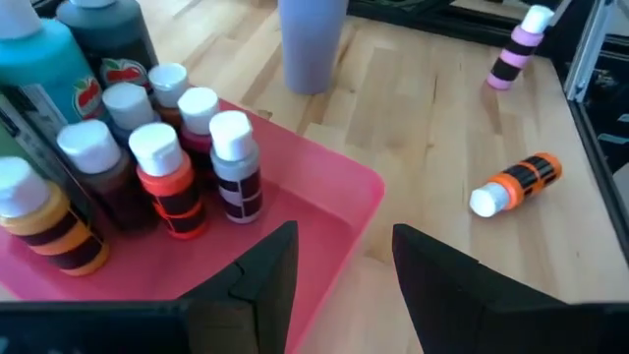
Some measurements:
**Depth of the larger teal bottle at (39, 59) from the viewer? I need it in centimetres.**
17.5 centimetres

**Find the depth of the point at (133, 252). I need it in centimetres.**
24.9 centimetres

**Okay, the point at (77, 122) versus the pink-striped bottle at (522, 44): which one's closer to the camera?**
The point at (77, 122)

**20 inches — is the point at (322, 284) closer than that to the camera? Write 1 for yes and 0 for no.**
1

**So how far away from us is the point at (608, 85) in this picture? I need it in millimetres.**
499 millimetres

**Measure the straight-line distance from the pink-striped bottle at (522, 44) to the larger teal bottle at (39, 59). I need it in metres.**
0.467 metres

